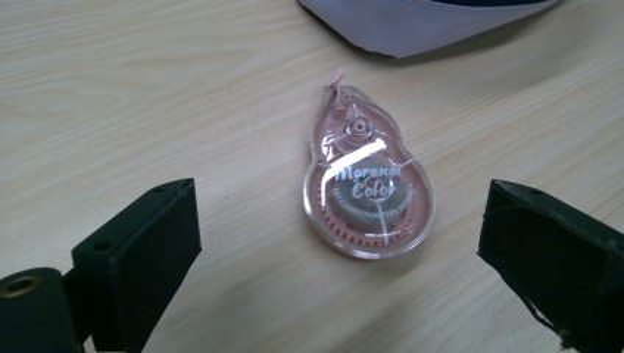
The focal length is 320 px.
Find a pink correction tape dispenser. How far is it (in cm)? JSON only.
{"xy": [370, 200], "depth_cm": 12.2}
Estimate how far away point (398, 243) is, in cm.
12.0
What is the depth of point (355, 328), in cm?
11.2
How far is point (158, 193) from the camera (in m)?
0.08
